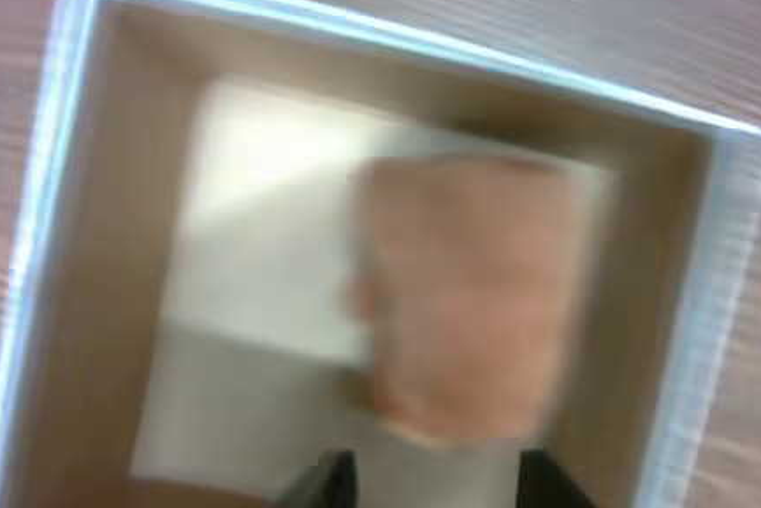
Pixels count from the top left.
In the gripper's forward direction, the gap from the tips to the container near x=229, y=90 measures 7.1 inches.
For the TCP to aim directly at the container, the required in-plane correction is 3.3 inches left and 1.6 inches up.
